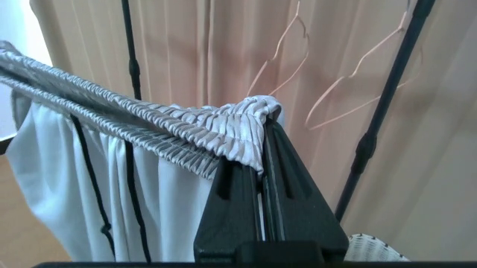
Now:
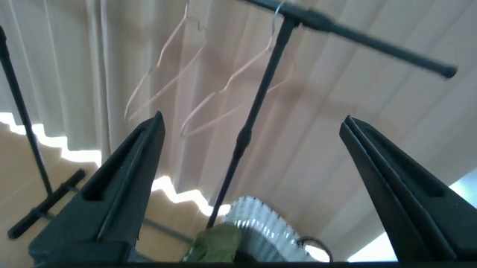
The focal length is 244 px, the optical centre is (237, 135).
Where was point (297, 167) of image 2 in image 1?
[431, 201]
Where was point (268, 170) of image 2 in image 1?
[387, 204]
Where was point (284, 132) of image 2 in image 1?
[407, 153]
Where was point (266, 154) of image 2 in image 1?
[383, 183]
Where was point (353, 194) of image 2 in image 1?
out of view
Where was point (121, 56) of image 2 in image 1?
[223, 86]
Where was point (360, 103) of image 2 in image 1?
out of view
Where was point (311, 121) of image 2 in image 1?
[448, 137]
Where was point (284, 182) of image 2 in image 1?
[411, 220]
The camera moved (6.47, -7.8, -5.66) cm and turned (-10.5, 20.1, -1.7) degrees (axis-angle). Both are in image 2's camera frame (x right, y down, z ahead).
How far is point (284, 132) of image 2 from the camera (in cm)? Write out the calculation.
In image 1: (407, 153)
Lens distortion: small
Without the rotation = (407, 153) rotated by (10.5, -20.1, 1.7) degrees = (301, 112)
Shift in y = 112 - 132 = -20 px
Pixels from centre = 112 - 135 = -23 px
Depth = (focal length × move down - pixels from centre × move ahead) / shift = (244 × (-7.8) - (-23) × (-5.66)) / (-20) = (-1903.2 - 130.18) / (-20) = -2033.38 / (-20) = 101.7 cm
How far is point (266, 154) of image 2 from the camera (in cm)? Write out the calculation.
In image 1: (383, 183)
Lens distortion: small
Without the rotation = (383, 183) rotated by (10.5, -20.1, 1.7) degrees = (281, 137)
Shift in y = 137 - 154 = -17 px
Pixels from centre = 137 - 135 = 2 px
Depth = (focal length × move down - pixels from centre × move ahead) / shift = (244 × (-7.8) - 2 × (-5.66)) / (-17) = (-1903.2 - (-11.32)) / (-17) = -1891.88 / (-17) = 111.3 cm
